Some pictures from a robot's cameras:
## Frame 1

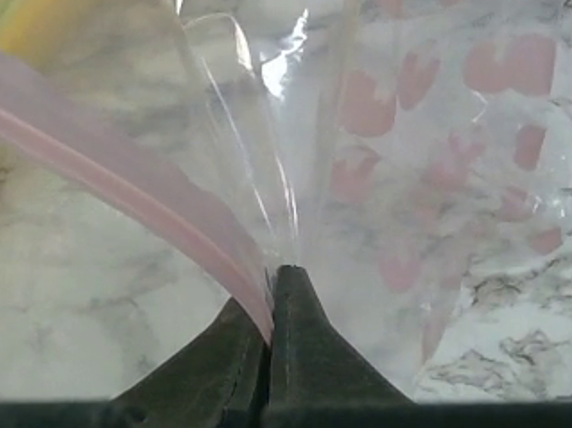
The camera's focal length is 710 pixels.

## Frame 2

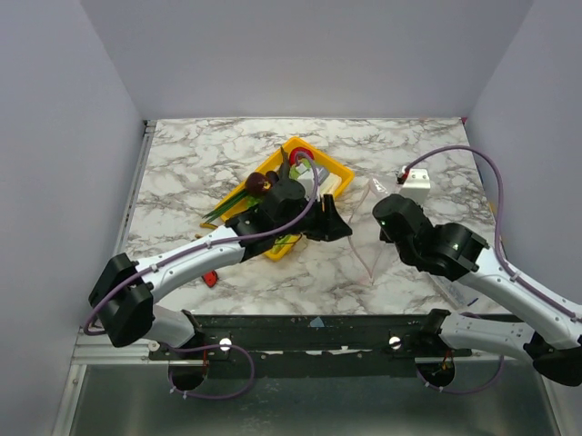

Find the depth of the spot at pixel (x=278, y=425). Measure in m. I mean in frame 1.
Roughly 0.034 meters.
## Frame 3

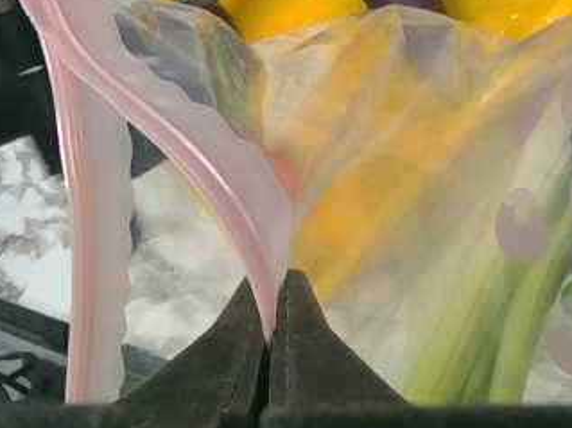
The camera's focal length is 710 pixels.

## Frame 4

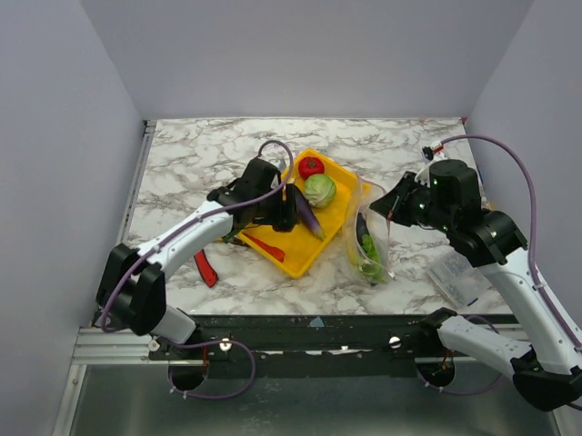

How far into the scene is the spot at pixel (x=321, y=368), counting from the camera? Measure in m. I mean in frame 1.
Roughly 0.092 meters.
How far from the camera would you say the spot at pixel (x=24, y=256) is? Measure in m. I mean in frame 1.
Roughly 0.389 meters.
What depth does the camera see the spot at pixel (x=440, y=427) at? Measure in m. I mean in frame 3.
Roughly 0.033 meters.
